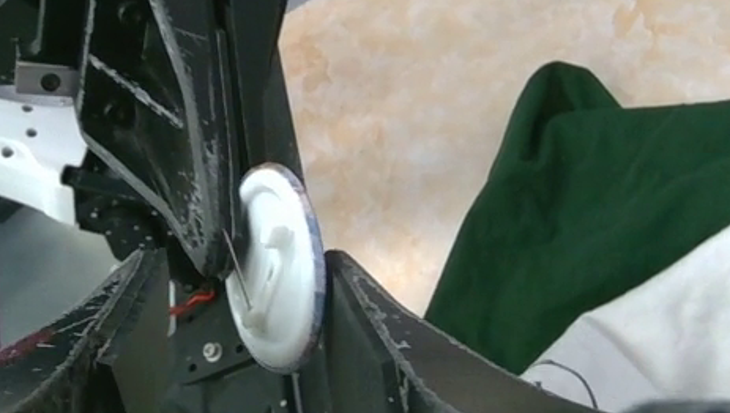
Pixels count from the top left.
Which is closer to the camera if you compare the spot at (585, 300) and the spot at (60, 253)?
the spot at (585, 300)
How far does the spot at (508, 126) lie from the point of view of this shot? Roughly is fine.
43 cm
What's the camera-distance offset of the spot at (212, 364) beyond the spot at (205, 5)? Roughly is fine.
31 cm
Tell which is farther away: the spot at (248, 363) or the spot at (672, 234).
the spot at (248, 363)
